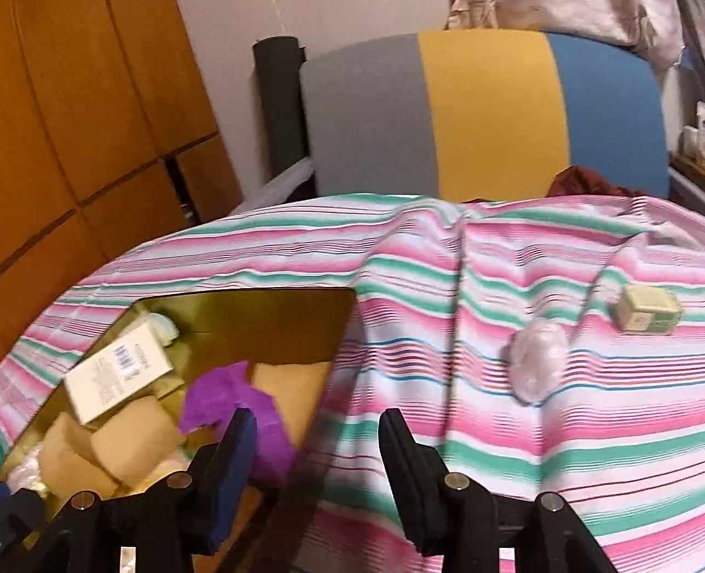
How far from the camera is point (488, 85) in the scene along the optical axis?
723mm

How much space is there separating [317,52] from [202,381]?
1172mm

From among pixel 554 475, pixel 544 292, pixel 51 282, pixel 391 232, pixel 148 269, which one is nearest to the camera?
pixel 554 475

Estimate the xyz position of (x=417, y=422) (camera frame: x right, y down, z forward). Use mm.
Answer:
(43, 84, 196)

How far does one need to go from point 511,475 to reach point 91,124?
116.0cm

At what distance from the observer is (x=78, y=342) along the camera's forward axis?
1.258ft

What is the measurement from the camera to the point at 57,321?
1.558 ft

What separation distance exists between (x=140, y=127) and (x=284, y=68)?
0.515 metres

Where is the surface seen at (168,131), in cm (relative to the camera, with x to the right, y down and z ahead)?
(-63.6, -58.4, 98.6)

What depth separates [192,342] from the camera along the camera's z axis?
32.1 centimetres

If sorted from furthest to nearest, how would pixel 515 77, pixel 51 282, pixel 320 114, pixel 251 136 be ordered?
1. pixel 251 136
2. pixel 320 114
3. pixel 515 77
4. pixel 51 282

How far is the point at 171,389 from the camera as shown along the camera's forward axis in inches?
9.91

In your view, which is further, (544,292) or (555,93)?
(555,93)

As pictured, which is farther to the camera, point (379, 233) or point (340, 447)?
point (379, 233)

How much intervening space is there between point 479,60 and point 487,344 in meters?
0.844

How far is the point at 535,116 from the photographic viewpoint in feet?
2.327

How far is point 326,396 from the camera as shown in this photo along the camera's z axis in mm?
171

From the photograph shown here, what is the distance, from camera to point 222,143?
128.0 centimetres

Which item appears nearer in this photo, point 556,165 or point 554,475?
point 554,475

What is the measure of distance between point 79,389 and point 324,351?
216 mm

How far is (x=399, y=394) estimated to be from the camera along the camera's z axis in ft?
0.714

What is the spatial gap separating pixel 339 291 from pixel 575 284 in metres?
0.231

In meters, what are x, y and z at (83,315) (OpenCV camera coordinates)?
(-0.480, 0.038, 0.457)
